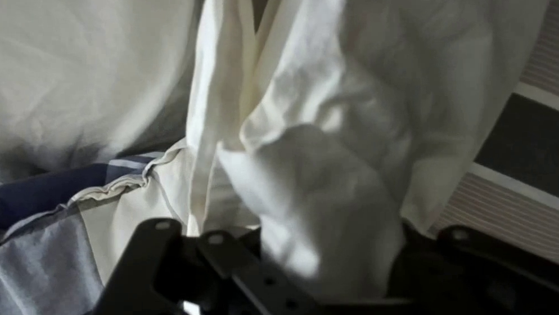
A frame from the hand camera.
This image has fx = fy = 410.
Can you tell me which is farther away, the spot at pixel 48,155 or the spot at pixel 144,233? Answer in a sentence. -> Out of the spot at pixel 48,155 and the spot at pixel 144,233, the one further from the camera is the spot at pixel 48,155.
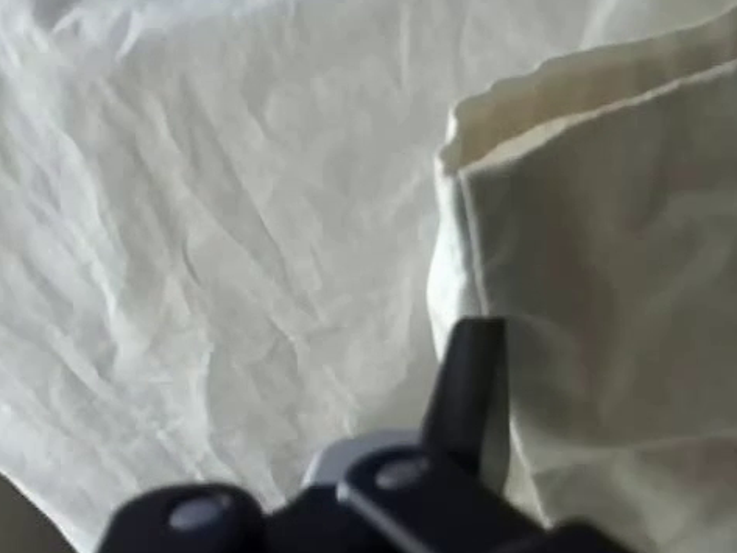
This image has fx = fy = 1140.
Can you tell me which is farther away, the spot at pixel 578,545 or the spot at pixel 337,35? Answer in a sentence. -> Out of the spot at pixel 578,545 and the spot at pixel 337,35, the one further from the camera is the spot at pixel 337,35.
